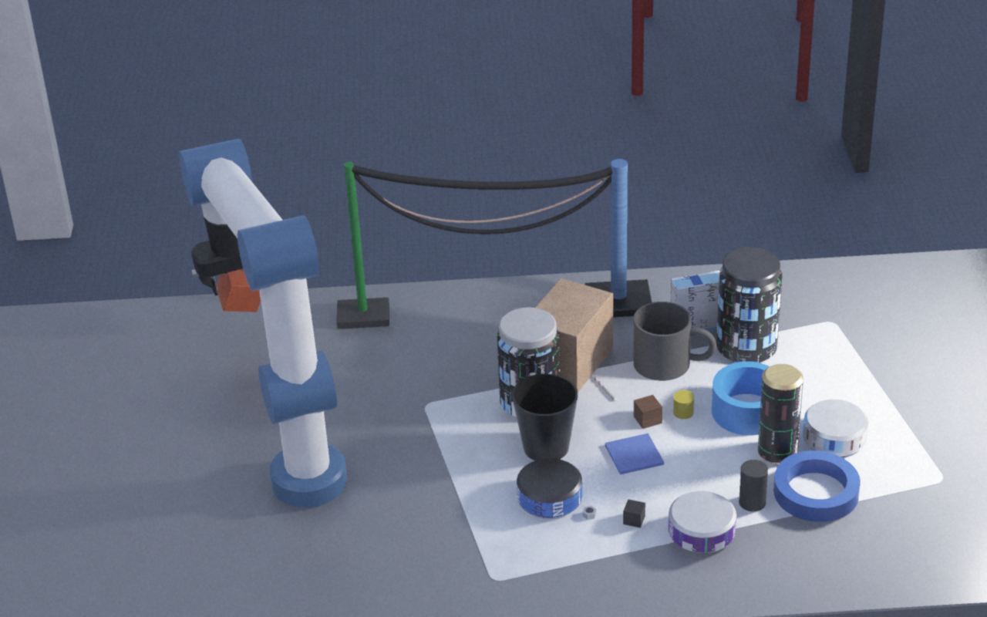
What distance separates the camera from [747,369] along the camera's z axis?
262.2 centimetres

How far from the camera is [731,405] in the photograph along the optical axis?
2.558 m

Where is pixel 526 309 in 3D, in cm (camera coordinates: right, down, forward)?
(4.4, 0.2, 259.2)

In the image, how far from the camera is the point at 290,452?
8.096ft

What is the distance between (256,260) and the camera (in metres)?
2.283

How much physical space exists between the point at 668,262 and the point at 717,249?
0.113m

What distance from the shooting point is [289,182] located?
4228 millimetres

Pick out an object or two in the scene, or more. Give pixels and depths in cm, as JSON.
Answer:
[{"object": "can", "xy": [835, 426], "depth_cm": 253.3}, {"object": "block", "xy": [634, 513], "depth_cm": 243.1}]

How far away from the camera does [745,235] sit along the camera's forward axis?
400.2 cm

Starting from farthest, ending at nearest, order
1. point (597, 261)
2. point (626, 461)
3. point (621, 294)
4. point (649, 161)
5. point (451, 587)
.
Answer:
point (649, 161), point (597, 261), point (621, 294), point (626, 461), point (451, 587)

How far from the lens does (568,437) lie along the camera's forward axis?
8.331ft

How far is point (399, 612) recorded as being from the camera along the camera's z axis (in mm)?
2340

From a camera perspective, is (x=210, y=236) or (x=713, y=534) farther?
(x=210, y=236)

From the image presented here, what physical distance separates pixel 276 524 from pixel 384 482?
155mm

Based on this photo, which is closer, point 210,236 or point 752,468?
point 752,468

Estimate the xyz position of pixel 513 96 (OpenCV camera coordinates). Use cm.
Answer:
(4.6, -49.8, 449.0)

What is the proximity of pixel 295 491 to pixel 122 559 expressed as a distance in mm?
234

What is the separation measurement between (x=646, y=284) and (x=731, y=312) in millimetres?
216
